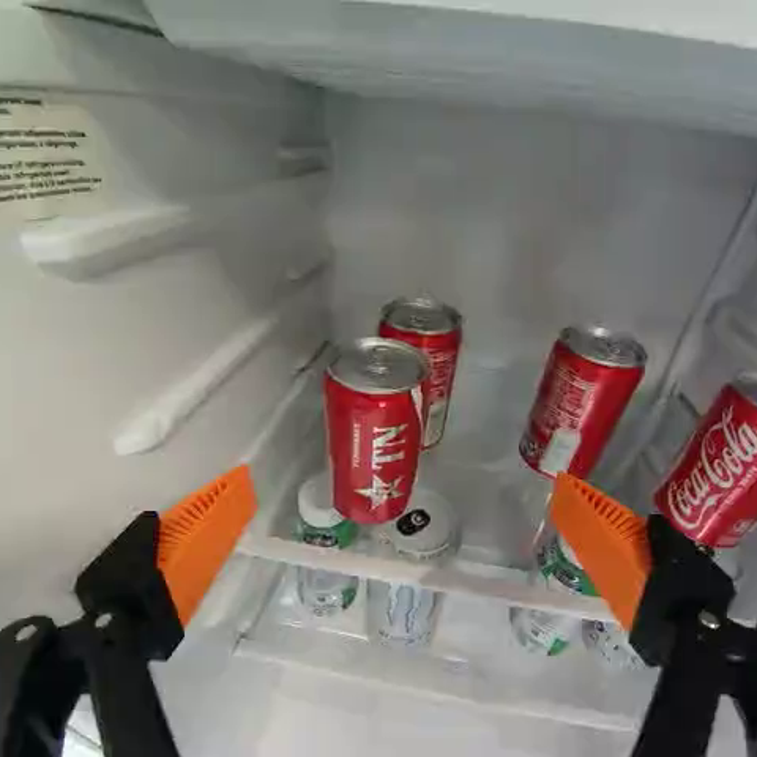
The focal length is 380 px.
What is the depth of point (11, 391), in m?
0.120
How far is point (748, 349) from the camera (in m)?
0.311
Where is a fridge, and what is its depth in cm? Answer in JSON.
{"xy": [120, 311], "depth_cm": 15.6}
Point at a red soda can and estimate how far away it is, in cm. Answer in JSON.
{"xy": [377, 377], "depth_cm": 19.2}
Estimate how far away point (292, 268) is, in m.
0.306
